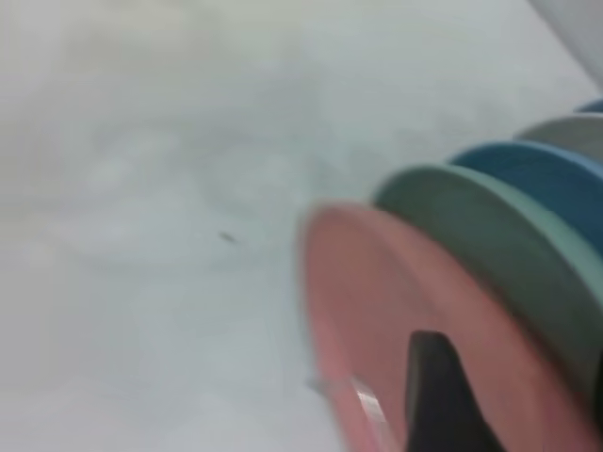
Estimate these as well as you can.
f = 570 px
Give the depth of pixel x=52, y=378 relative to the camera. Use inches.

about 13.7 inches

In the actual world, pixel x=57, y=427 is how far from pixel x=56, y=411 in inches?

about 0.4 inches

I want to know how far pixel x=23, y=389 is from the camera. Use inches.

about 13.6 inches

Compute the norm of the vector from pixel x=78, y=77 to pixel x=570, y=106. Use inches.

about 15.1 inches

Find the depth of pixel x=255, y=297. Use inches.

about 14.8 inches

